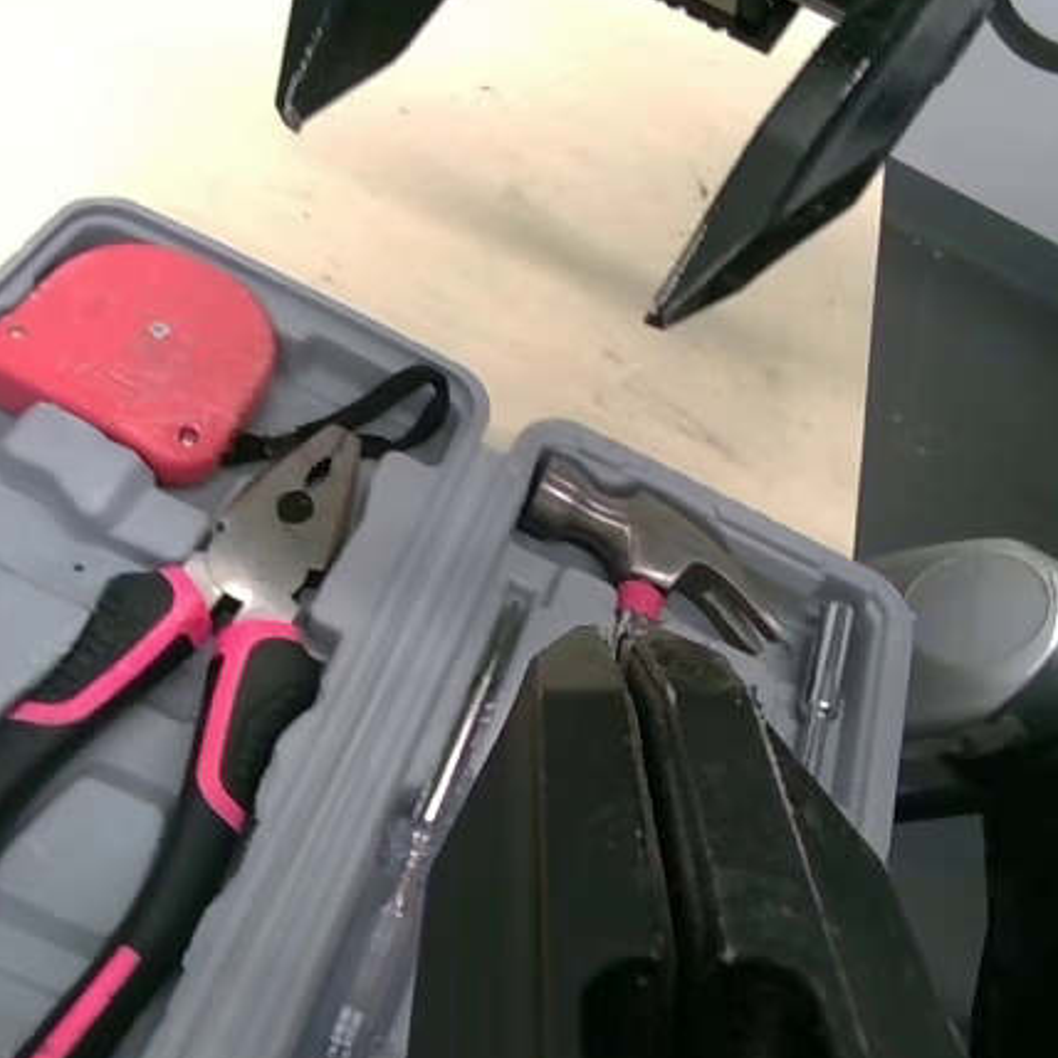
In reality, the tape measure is 2.2 inches wide.
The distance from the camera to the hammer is 9.8 inches.
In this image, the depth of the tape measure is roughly 8.7 inches.
